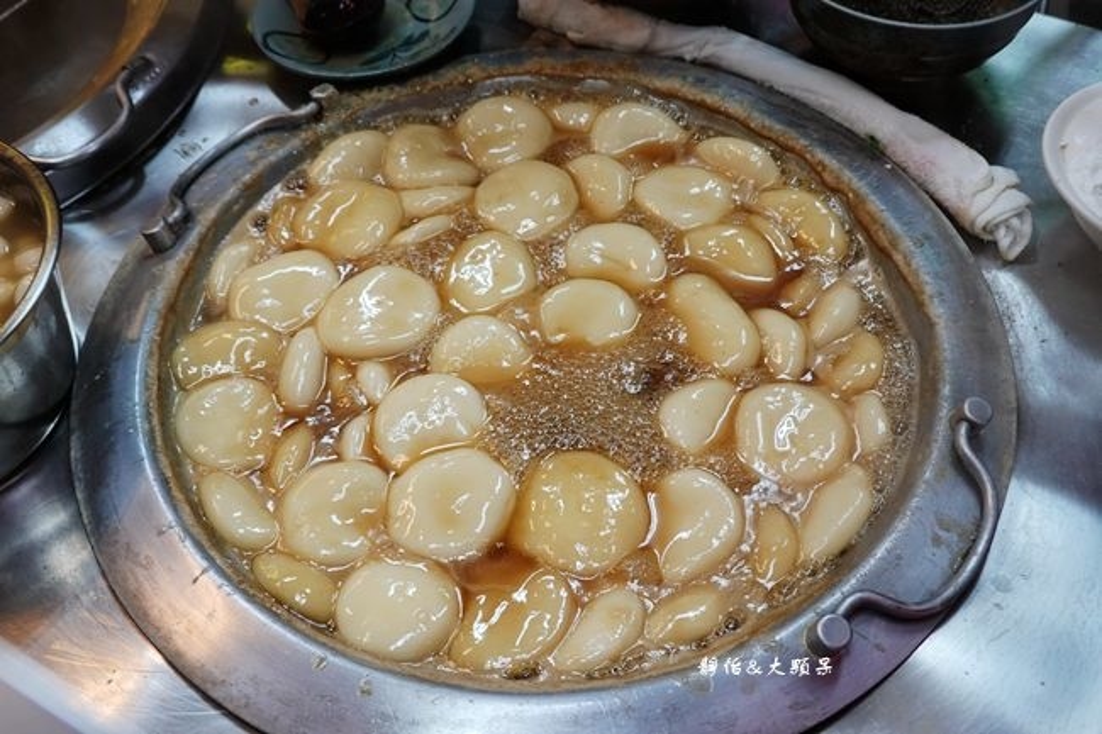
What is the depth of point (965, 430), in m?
0.605
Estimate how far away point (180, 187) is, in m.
0.800
